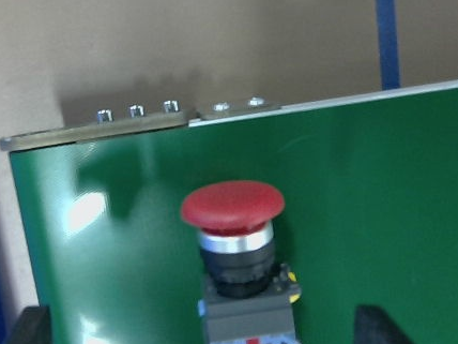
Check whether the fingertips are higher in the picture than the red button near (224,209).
No.
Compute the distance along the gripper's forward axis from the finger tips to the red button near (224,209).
Roughly 44 millimetres.
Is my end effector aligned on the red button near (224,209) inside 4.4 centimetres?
Yes.
